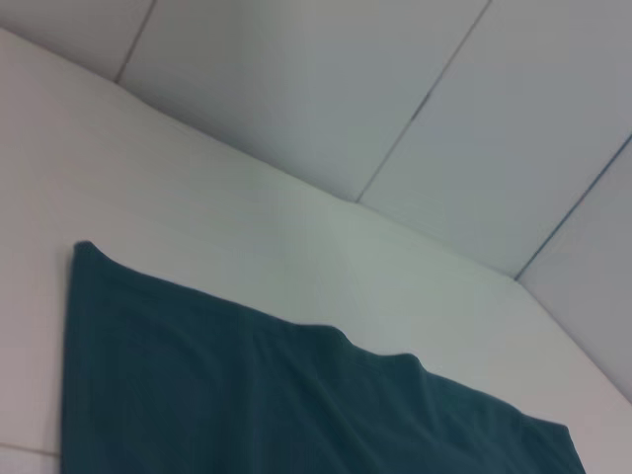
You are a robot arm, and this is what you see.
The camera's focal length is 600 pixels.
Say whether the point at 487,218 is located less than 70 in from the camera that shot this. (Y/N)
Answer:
Y
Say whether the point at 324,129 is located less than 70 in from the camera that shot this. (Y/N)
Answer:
Y
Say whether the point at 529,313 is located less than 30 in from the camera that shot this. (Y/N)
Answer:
N
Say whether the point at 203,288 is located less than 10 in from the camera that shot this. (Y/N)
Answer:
N
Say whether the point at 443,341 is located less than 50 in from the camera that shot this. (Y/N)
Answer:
Y
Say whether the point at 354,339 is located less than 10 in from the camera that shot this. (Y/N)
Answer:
N
